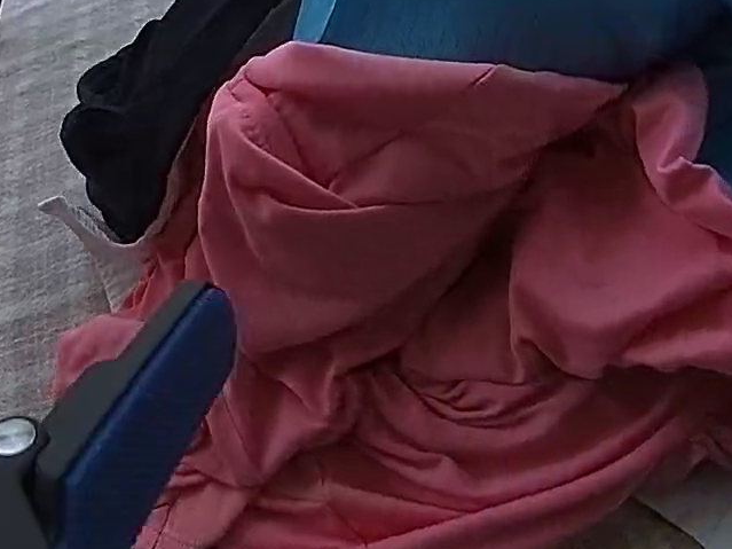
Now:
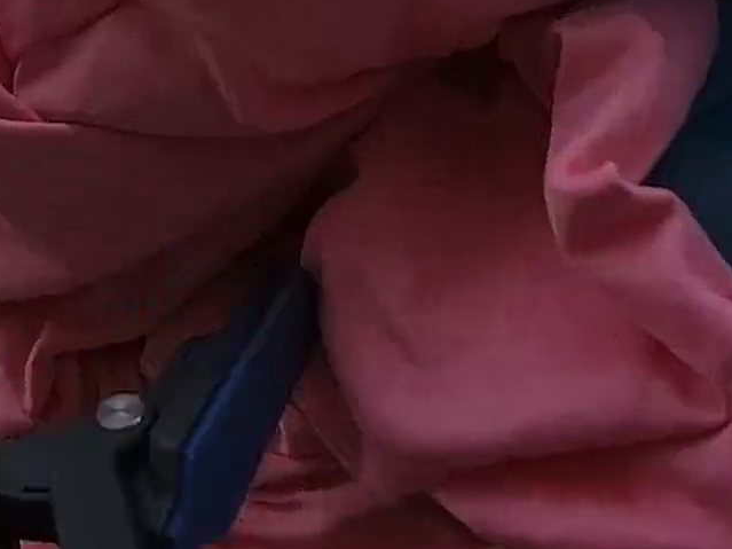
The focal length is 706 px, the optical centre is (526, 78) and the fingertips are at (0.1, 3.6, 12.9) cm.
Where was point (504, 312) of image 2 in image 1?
[639, 248]
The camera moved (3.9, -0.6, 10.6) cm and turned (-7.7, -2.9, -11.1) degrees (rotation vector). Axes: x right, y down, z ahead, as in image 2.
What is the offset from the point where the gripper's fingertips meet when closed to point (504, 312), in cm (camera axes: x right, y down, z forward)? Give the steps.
Match in image 1: (639, 248)
Lens distortion: small
With the camera's turn undone = (639, 248) rotated by (7.7, 2.9, 11.1) degrees = (647, 173)
Disparity in x = 647 − 504 = 143 px
Pixels from centre = 647 − 526 = 121 px
Depth = (focal length × move right − pixels from centre × move ahead) ÷ disparity = (706 × 3.9 − 121 × 10.6) ÷ 143 = (2753.4 − 1282.6) ÷ 143 = 1470.8 ÷ 143 = 10.3 cm
Right of the camera = (x − centre x) × depth ÷ focal length = (504 − 526) × 10.3 ÷ 706 = -0.3 cm
Down from the camera = (y − centre y) × depth ÷ focal length = (312 − 78) × 10.3 ÷ 706 = 3.4 cm
Offset = (right, down, depth) − fingertips = (-0.3, 3.4, 10.3) − (0.1, 3.6, 12.9) = (-0.4, -0.2, -2.6) cm
Between the fingers? maybe
